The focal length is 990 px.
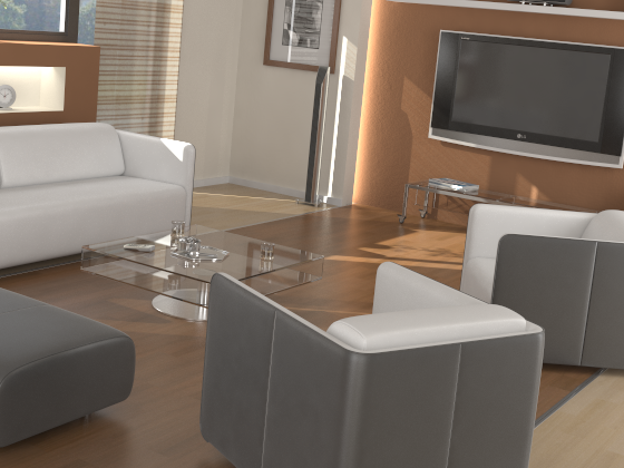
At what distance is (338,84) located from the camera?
326 inches

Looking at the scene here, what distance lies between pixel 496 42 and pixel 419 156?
1169 mm

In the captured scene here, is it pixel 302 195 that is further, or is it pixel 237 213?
pixel 302 195

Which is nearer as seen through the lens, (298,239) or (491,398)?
(491,398)

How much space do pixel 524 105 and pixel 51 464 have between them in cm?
519

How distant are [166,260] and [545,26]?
396 centimetres

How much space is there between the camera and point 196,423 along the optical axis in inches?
150

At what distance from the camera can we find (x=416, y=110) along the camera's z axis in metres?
8.18

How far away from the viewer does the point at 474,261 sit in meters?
5.22

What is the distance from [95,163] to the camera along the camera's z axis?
6589 millimetres

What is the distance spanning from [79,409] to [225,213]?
4.15m

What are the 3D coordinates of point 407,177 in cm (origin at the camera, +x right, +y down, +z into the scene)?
(80, -48, 831)

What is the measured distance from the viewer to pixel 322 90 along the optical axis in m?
8.11

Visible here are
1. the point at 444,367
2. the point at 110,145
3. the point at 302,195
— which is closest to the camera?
the point at 444,367

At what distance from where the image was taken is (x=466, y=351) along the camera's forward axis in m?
2.94

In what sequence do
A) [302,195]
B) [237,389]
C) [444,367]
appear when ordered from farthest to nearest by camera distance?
[302,195] > [237,389] > [444,367]

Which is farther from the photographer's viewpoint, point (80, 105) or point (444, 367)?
point (80, 105)

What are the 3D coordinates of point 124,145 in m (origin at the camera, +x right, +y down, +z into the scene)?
(-1.30, -0.61, 6.82)

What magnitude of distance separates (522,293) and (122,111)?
4127 mm

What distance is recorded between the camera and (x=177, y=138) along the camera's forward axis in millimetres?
8345

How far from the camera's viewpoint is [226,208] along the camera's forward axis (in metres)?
7.85

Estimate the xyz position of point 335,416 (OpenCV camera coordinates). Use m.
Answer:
(0.07, 0.51, 2.81)

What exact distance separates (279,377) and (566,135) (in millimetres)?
4925
